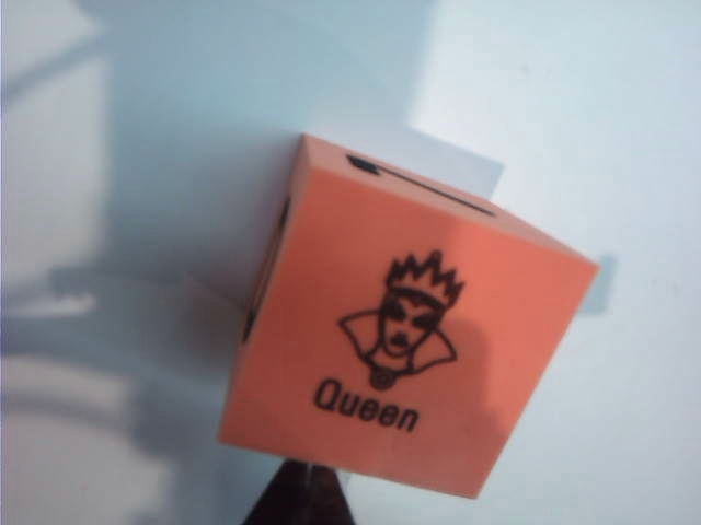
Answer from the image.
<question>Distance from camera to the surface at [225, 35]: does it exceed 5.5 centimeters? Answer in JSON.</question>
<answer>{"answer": true}</answer>
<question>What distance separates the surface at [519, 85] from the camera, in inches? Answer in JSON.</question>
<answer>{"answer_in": 4.8}</answer>
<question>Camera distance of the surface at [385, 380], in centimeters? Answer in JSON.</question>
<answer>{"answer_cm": 8.6}</answer>
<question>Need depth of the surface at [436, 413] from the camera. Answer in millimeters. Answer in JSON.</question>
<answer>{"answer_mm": 89}</answer>
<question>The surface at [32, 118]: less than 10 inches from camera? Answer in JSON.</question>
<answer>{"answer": true}</answer>
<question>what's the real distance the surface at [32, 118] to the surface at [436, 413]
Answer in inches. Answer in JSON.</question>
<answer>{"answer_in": 4.2}</answer>
